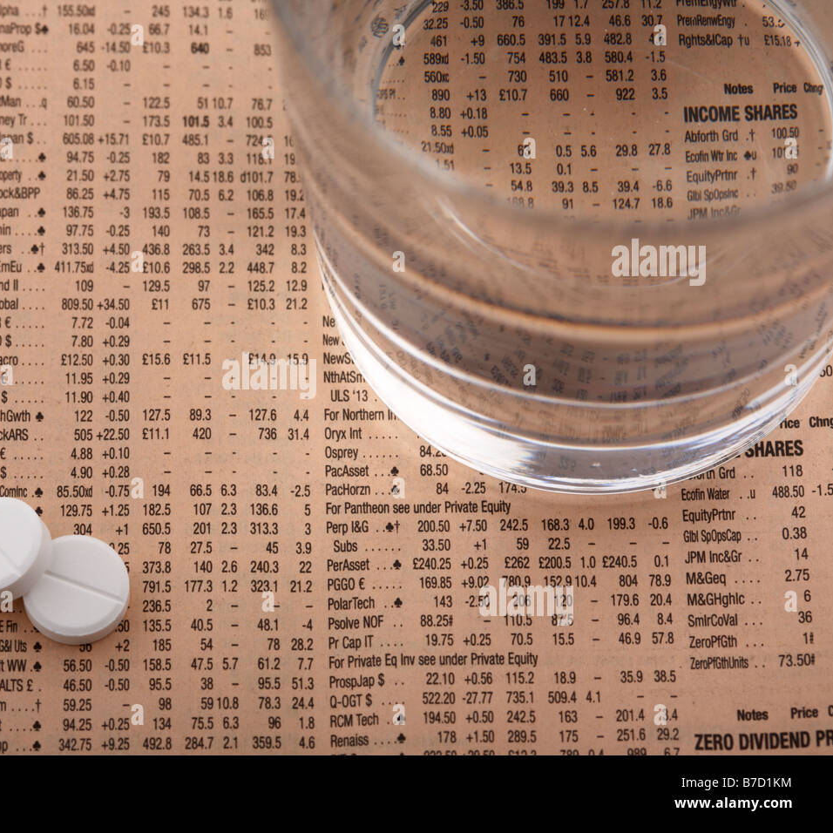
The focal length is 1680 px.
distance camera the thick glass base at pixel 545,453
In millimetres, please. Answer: About 199 mm.
